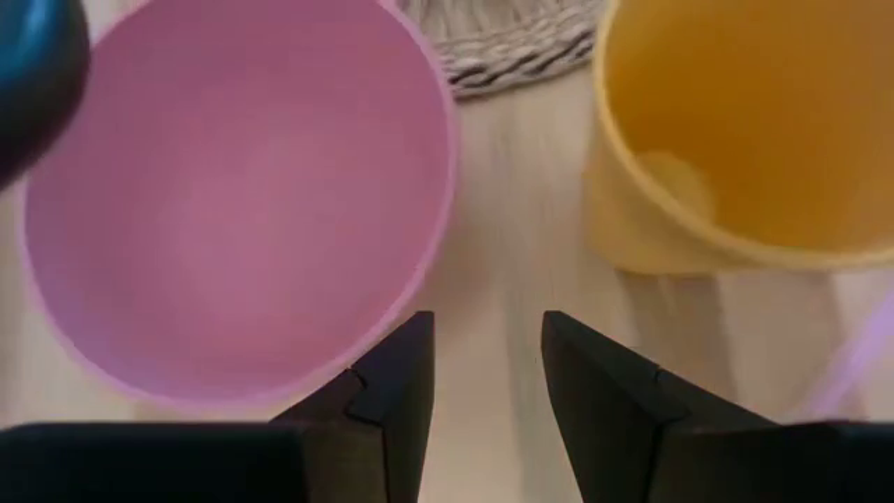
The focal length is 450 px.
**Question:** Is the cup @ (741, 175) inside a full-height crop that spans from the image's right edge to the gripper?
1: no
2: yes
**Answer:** 2

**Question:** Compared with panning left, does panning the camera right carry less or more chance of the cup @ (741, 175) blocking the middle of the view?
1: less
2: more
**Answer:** 2

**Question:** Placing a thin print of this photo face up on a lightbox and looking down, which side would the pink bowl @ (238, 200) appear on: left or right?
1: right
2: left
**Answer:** 2

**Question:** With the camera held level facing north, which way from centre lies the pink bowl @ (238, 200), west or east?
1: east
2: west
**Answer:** 2

